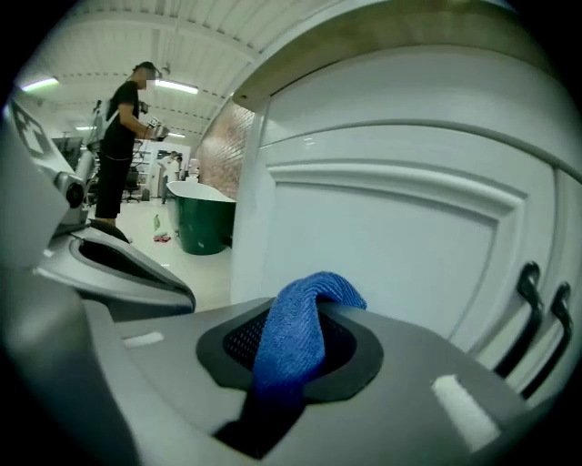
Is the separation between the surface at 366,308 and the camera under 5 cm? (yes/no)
No
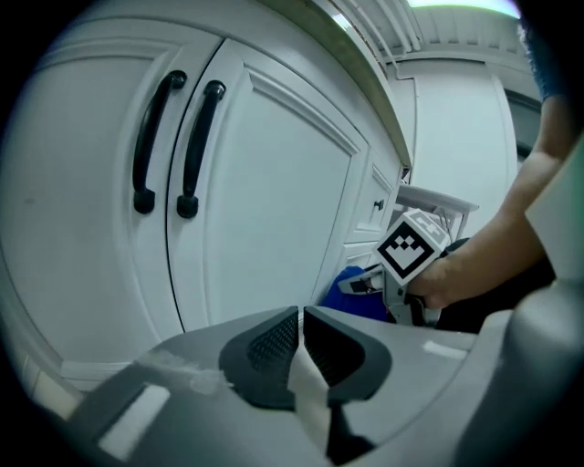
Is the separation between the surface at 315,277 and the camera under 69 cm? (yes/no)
Yes
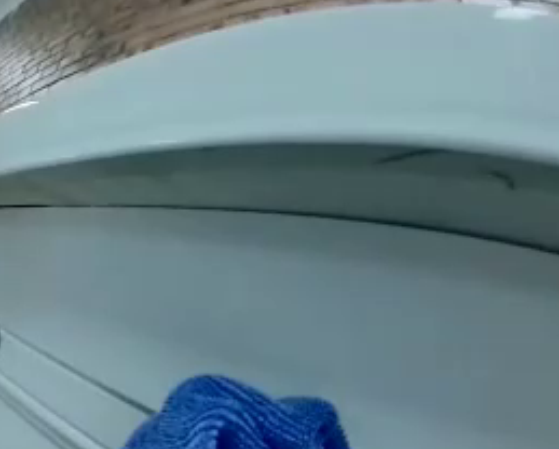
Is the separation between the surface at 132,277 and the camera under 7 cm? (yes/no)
No
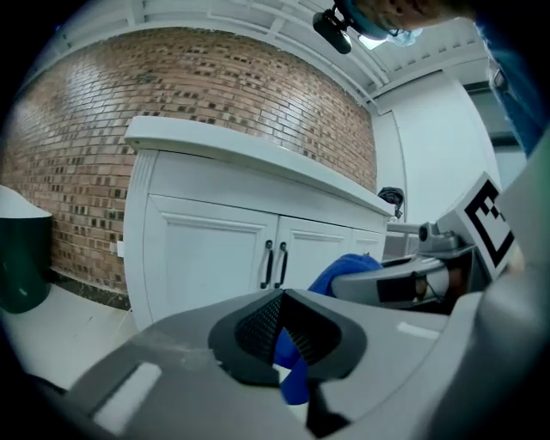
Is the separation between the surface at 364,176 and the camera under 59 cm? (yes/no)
No
